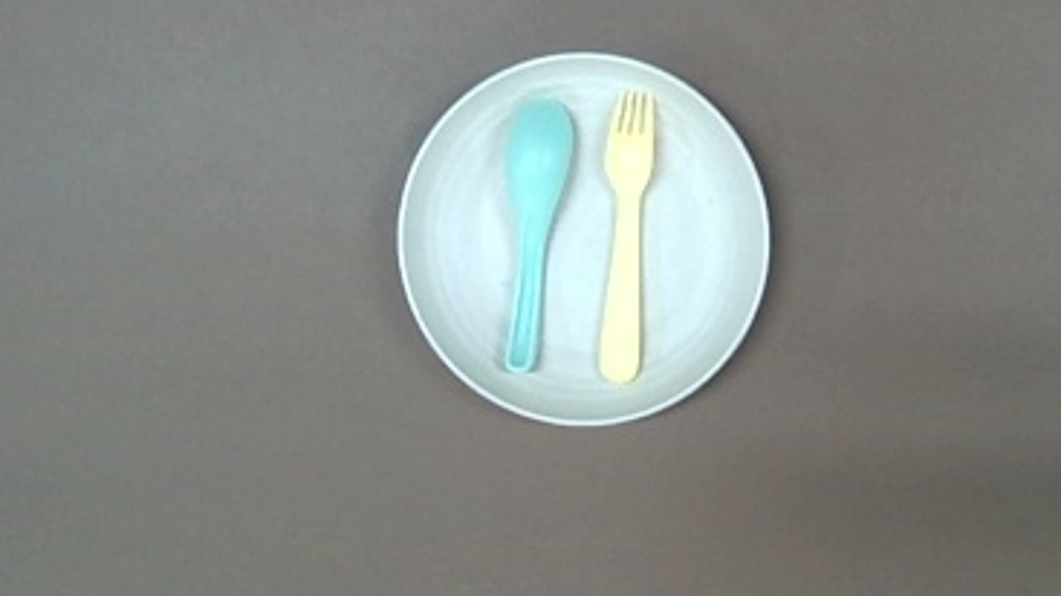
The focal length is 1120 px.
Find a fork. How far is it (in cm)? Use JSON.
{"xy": [631, 134], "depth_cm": 60.6}
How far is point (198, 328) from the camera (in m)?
0.631
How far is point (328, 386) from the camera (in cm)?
63.4
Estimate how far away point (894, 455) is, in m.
0.634
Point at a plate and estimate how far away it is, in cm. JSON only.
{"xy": [706, 206], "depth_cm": 61.9}
